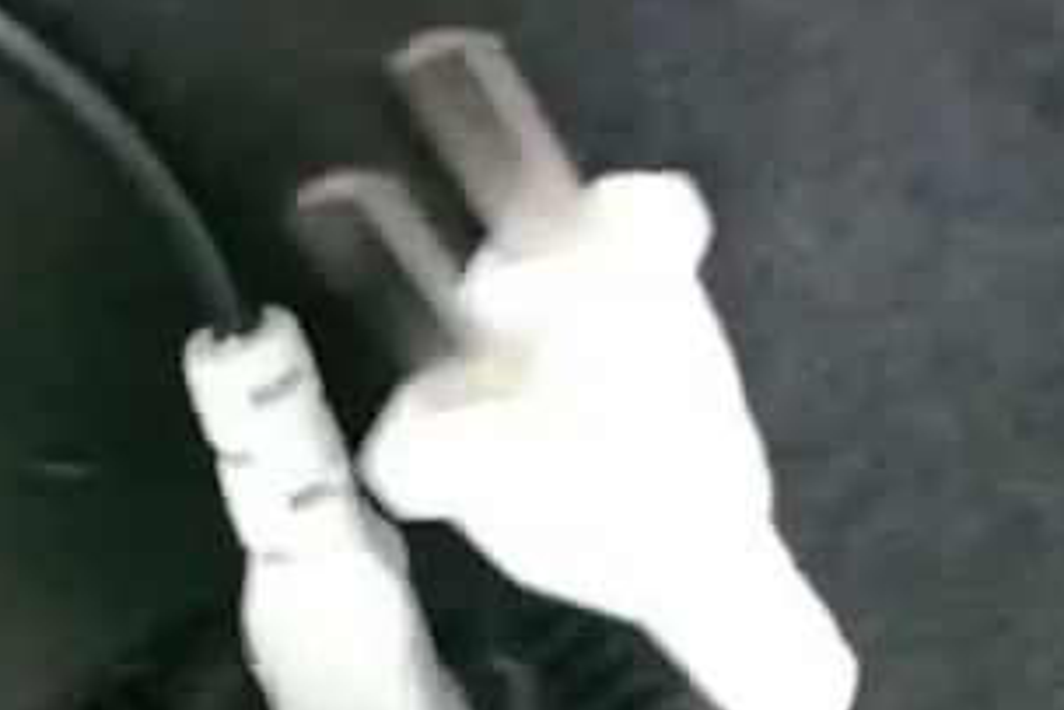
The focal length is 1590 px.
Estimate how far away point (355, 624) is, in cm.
11.3
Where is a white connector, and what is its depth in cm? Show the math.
Position in the image: (586, 442)
Endpoints: (365, 478), (732, 359)
Apparent size = sqrt((732 - 365)^2 + (478 - 359)^2) = 386 px
Actual size ≈ 2.7 cm
Distance from the camera = focal length * actual size / apparent size = 1590 * 2.7 / 386 = 11.1 cm
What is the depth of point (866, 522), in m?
0.126
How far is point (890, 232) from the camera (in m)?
0.113
